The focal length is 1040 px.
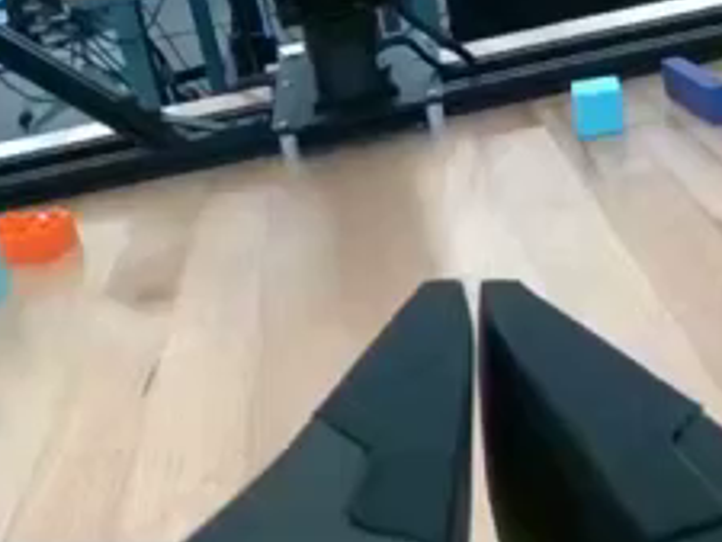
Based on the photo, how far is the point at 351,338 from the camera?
49.2cm

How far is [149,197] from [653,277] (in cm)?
37.8

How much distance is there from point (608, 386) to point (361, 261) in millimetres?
486

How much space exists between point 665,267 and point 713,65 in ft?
0.98

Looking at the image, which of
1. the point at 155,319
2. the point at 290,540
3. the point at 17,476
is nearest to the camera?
the point at 290,540

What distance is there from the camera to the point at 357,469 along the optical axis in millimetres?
67

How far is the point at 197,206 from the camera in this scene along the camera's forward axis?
69.1cm

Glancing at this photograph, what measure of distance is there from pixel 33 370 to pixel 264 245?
0.15 metres

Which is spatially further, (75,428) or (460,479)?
(75,428)

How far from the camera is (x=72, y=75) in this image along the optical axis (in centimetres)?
72.3

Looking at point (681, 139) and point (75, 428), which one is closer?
point (75, 428)

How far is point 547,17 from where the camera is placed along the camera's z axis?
2.63 metres

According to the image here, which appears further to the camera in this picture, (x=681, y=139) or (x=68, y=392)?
(x=681, y=139)

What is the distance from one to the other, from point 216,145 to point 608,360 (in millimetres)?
686

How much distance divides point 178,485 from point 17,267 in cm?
29.3

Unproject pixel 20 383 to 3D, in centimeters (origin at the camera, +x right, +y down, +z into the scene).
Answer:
(-16.6, 5.3, 52.2)

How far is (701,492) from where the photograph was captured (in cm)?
6.4

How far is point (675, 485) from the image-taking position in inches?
2.56

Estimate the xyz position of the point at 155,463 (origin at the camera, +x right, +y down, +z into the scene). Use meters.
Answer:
(-0.083, 0.076, 0.435)

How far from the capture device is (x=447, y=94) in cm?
74.2

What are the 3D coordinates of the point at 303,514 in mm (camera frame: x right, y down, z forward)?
(-3, 14, 61)

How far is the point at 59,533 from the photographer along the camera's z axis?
407mm

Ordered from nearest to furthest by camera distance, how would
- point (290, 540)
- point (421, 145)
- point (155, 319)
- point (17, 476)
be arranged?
1. point (290, 540)
2. point (17, 476)
3. point (155, 319)
4. point (421, 145)
